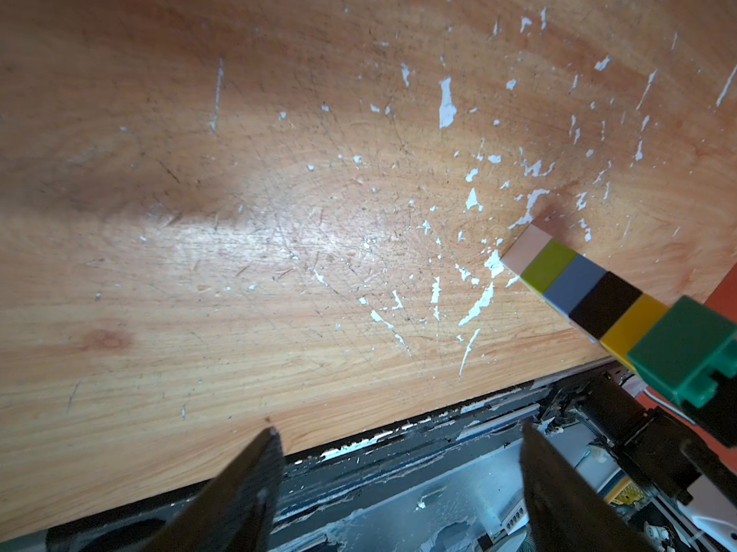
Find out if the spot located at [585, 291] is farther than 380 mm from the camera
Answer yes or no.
No.
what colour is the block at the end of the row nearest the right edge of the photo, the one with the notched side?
green
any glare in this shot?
Yes, there's a bright patch of reflected light on the left half of the tabletop.
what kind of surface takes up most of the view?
scratched, chipped wood-grain tabletop
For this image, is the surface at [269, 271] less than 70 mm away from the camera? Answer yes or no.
No.
